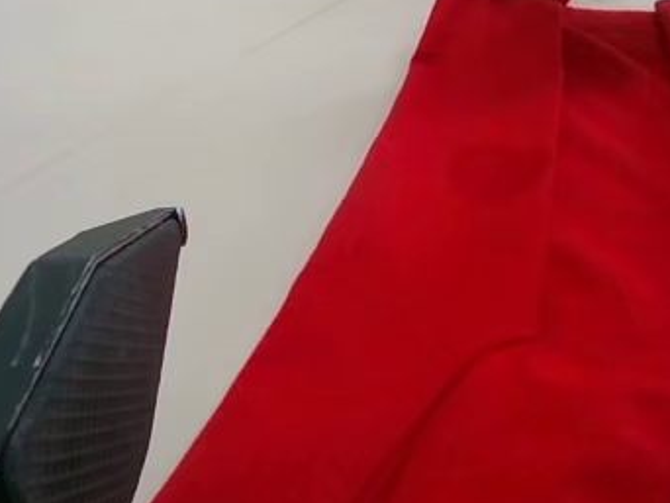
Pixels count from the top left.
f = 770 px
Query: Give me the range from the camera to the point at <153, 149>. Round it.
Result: 33 centimetres
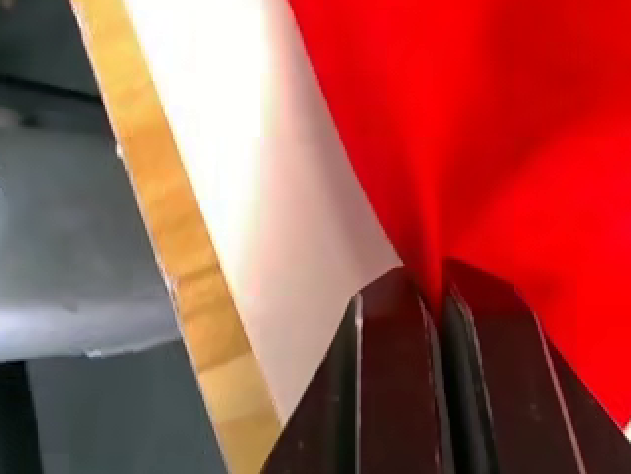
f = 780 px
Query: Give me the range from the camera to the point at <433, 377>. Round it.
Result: 7 centimetres
